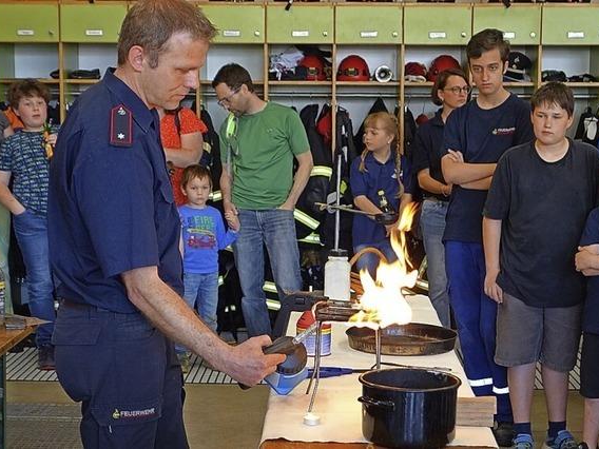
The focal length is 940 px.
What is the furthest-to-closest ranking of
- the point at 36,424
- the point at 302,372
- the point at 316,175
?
the point at 316,175
the point at 36,424
the point at 302,372

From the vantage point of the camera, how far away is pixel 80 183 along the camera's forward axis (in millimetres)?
1985

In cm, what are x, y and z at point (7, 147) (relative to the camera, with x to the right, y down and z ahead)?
(-167, -44, 540)

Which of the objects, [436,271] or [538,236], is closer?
[538,236]

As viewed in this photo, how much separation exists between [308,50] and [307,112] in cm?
49

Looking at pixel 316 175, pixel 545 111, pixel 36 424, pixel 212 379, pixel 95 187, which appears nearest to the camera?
pixel 95 187

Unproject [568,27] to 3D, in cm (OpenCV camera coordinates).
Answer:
(189, -138, 657)

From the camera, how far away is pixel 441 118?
5.39m

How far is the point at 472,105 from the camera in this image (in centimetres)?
412

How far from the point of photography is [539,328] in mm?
3792

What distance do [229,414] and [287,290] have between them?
3.82ft

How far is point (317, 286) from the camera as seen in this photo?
242 inches

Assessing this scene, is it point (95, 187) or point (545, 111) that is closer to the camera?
point (95, 187)

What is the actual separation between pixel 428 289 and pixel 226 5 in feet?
8.39

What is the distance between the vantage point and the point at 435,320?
316 cm

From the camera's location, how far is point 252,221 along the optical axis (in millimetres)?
5582

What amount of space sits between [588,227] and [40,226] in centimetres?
318

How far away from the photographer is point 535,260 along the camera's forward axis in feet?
12.2

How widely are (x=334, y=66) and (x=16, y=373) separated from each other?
3002 millimetres

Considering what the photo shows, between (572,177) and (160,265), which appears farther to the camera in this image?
(572,177)

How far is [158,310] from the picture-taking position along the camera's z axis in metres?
2.02

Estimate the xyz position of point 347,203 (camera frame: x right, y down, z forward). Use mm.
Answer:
(318, -136, 6212)

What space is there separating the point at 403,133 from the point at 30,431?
3.39m
